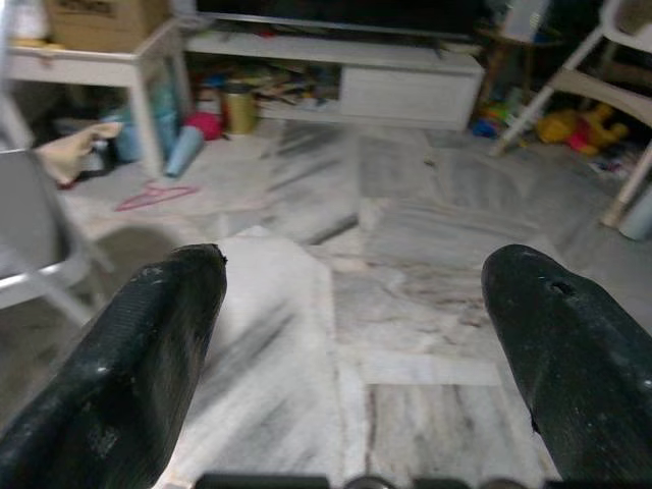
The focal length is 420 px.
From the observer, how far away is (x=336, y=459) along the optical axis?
768 millimetres

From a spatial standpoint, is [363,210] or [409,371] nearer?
[409,371]

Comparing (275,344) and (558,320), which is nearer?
(558,320)

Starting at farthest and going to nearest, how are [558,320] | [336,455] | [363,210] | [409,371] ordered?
[363,210] > [409,371] > [336,455] > [558,320]

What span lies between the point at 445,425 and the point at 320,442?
25.5 cm

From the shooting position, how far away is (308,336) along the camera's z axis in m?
0.958

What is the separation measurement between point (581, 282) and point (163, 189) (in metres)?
1.377

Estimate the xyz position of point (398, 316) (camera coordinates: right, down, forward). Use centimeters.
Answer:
(16.7, 17.6, 102.4)

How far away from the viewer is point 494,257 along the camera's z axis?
4.13 inches

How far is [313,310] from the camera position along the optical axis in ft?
3.327

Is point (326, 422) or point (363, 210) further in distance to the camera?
point (363, 210)

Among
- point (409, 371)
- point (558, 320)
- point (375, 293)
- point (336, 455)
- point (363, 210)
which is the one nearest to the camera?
point (558, 320)

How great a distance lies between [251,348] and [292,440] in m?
0.222

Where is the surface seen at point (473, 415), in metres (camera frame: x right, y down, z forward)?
(0.293, 0.351, 0.855)

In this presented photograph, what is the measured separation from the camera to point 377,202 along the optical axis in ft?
4.488

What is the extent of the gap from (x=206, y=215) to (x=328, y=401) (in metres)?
0.674

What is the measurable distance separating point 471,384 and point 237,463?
0.505m

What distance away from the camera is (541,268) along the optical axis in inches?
3.27

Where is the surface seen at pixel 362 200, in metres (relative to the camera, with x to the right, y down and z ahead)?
(0.104, -0.145, 1.370)

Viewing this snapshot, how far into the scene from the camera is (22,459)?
95mm

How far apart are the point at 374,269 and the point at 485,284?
3.392ft

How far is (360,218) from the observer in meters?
1.295

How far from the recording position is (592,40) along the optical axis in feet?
4.730
